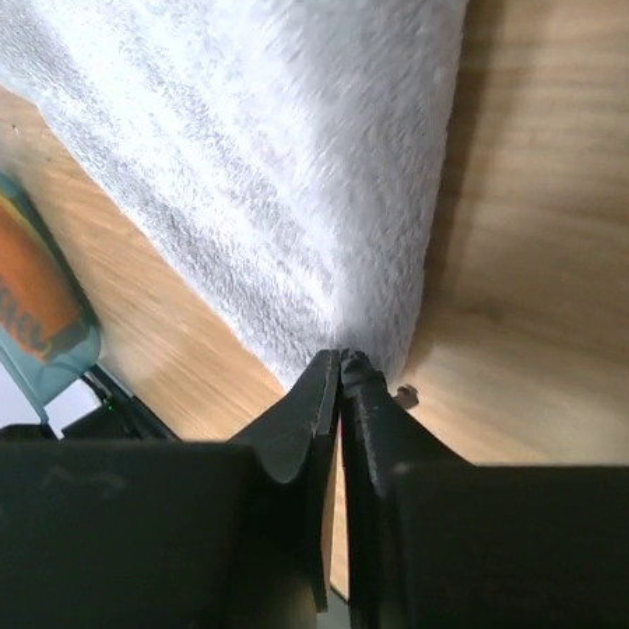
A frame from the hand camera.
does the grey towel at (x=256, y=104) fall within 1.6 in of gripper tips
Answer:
No.
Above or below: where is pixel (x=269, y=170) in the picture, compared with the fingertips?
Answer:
Above.
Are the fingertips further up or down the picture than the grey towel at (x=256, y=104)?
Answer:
Down.
